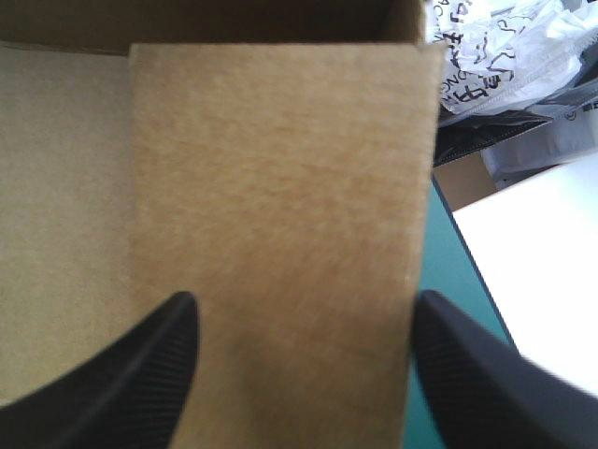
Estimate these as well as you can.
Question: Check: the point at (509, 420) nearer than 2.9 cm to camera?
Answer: No

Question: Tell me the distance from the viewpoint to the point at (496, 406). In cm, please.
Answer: About 7.5 cm from the camera.

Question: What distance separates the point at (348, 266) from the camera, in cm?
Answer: 12.4 cm.

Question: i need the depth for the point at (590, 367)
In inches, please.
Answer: 13.0 in.

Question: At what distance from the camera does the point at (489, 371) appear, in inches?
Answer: I'd estimate 3.2 in.

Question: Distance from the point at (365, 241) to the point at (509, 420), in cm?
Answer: 5.7 cm

